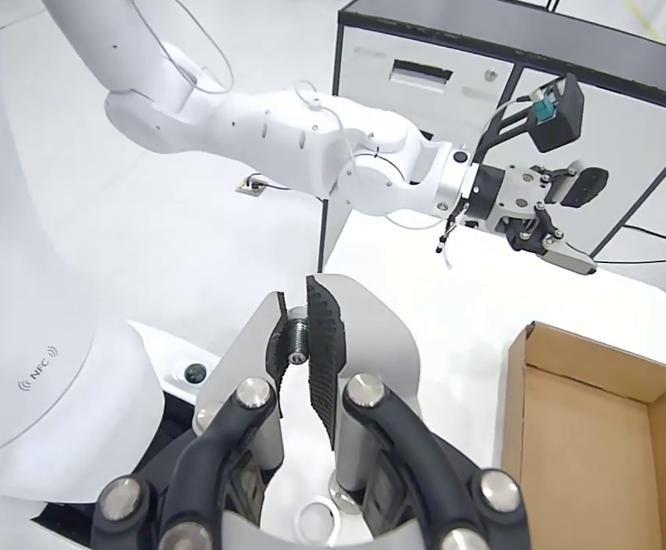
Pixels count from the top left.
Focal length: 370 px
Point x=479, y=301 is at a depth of 59 cm.
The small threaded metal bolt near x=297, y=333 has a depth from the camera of 12 cm.
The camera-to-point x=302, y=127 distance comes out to 40 cm.
